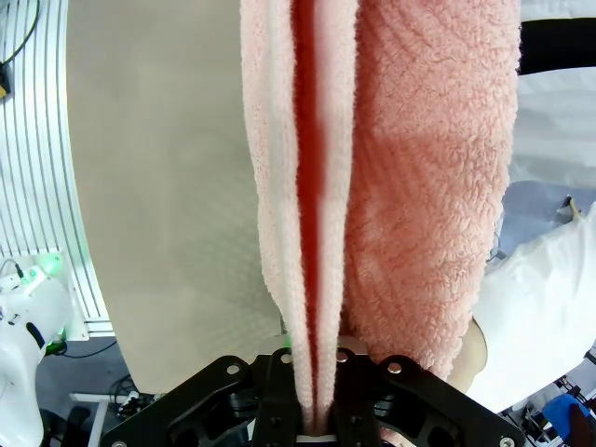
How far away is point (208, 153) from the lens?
50.3 cm

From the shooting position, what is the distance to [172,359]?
616mm

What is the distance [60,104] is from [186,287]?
45.7 centimetres

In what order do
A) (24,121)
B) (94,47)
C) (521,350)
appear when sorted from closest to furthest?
1. (94,47)
2. (24,121)
3. (521,350)

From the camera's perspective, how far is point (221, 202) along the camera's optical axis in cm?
53.4

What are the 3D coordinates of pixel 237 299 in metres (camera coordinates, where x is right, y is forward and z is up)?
(-0.115, 0.600, -0.128)

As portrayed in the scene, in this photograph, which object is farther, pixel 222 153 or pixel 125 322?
pixel 125 322

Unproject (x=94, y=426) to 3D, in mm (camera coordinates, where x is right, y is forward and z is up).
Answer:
(-1251, 1530, -1201)

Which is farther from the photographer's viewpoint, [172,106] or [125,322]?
[125,322]

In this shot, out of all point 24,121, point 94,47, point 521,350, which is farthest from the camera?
point 521,350

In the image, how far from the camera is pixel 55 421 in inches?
64.28

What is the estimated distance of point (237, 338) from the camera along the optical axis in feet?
2.064

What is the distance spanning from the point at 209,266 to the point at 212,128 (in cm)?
23.4

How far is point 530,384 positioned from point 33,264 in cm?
170.7

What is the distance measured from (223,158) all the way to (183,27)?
0.221 meters

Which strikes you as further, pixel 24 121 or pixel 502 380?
pixel 502 380

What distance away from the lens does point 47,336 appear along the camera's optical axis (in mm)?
531

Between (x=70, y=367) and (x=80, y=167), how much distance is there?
194.1cm

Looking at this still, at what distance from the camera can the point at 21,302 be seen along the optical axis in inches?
20.17

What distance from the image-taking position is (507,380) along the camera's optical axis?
967mm

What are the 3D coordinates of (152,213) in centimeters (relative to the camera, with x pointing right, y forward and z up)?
(-24.0, 51.4, 2.5)

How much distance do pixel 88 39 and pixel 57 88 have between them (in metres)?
0.204

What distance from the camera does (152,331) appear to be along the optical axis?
58.5 cm
